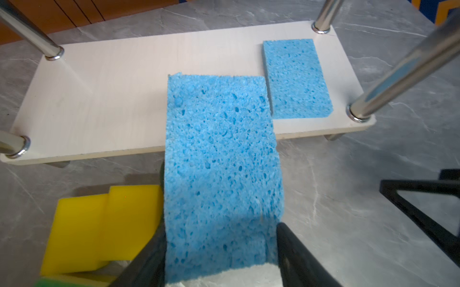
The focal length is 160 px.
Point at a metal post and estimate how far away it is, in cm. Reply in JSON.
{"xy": [48, 47], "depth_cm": 26.1}
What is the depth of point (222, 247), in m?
0.085
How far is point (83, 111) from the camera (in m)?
0.233
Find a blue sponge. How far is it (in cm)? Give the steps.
Location: (224, 194)
Edges: (164, 178), (281, 178)
Size in pixels = 281 - 164 = 117 px
True size ~ 6.9 cm
Depth = focal length * true size / size in pixels = 160 * 6.9 / 117 = 9.4 cm
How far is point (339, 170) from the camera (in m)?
0.256
